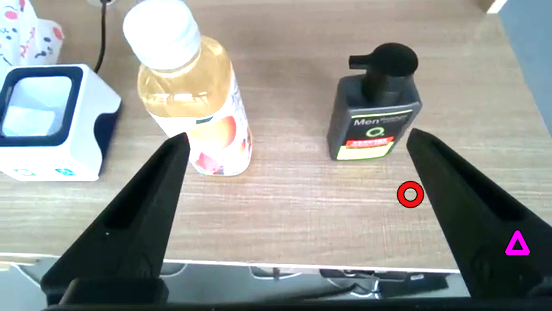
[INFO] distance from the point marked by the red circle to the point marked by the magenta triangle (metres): 0.229
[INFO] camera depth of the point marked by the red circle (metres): 0.282
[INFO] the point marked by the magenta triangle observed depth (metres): 0.068
